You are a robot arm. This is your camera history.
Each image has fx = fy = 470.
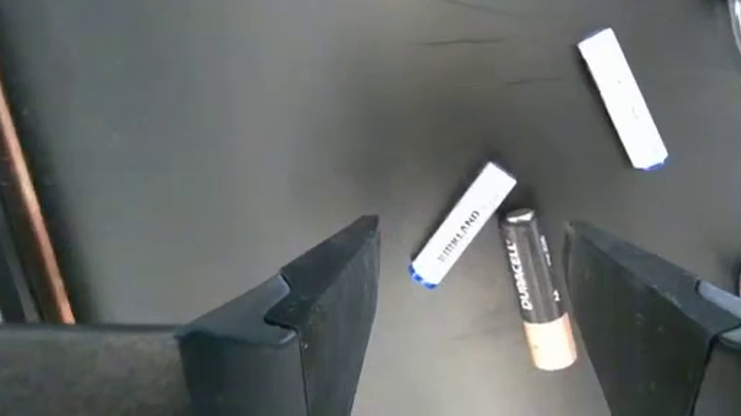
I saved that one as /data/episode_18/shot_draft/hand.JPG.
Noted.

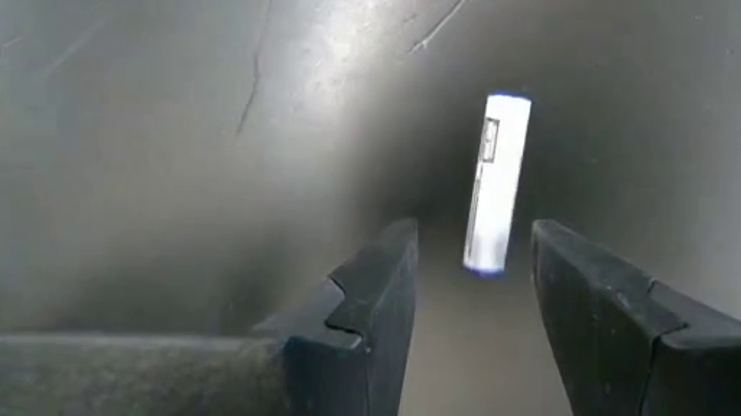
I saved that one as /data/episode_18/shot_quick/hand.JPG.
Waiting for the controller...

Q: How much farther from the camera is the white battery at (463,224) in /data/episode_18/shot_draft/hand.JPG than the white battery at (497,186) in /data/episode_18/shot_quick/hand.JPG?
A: 0.9 in.
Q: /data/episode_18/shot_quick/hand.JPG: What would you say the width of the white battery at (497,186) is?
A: 0.4 in.
